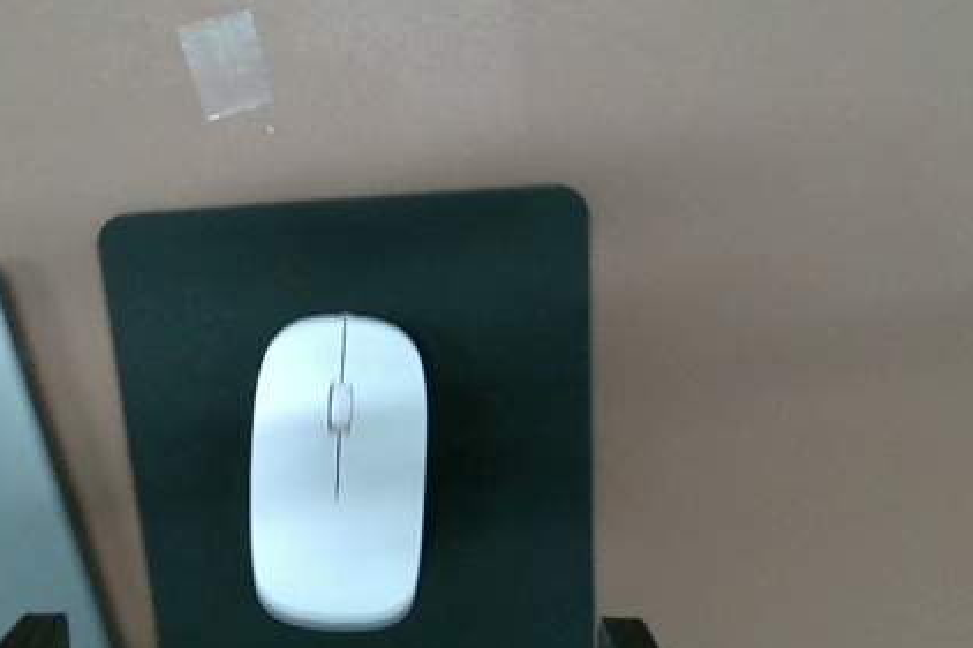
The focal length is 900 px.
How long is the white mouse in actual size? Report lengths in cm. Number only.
11.2

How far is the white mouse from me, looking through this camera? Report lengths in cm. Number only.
29.3

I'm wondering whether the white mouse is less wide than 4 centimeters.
No

